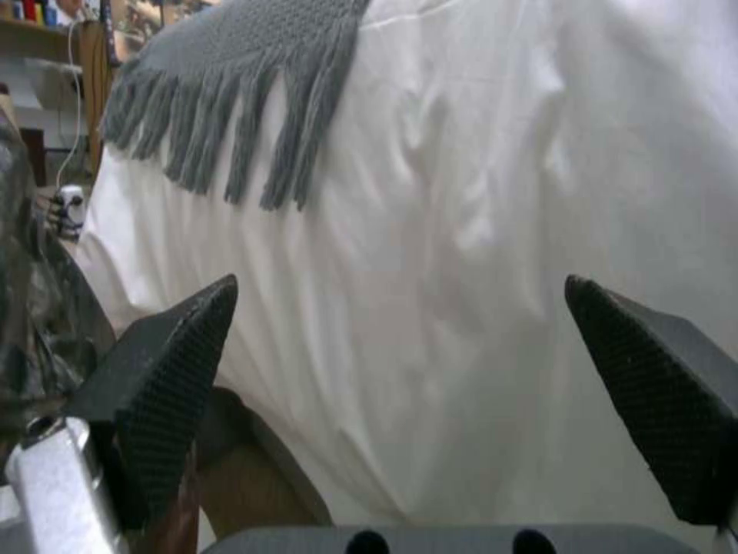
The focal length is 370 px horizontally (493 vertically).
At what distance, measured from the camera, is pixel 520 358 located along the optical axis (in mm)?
181

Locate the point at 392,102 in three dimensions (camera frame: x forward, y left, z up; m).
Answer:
(0.228, -0.014, 0.080)

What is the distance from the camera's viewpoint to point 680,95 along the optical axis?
0.450ft

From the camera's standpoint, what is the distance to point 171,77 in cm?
37.6

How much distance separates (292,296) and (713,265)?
0.232 m

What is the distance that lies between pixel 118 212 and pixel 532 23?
1.320ft

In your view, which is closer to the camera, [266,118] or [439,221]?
[439,221]

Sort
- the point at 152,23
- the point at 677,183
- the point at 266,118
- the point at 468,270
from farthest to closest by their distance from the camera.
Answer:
the point at 152,23, the point at 266,118, the point at 468,270, the point at 677,183

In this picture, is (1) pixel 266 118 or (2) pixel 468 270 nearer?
(2) pixel 468 270

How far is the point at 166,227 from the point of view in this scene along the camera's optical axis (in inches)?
14.10

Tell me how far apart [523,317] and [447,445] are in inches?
2.77

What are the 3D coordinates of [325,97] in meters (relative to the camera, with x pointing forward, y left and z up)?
(0.252, 0.030, 0.092)

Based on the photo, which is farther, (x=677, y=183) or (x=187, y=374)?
(x=677, y=183)

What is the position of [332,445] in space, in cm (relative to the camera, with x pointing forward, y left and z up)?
(26.1, 2.6, -8.8)

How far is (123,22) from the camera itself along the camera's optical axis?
1.384 meters

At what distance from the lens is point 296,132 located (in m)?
0.269

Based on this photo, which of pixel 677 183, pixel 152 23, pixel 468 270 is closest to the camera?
pixel 677 183

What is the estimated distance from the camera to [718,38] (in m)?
0.131

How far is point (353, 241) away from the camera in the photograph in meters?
0.245

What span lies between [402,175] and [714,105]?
0.137 meters

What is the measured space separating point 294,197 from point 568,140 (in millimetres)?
177

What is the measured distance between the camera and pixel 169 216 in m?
0.356

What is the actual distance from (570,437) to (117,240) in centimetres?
42.1
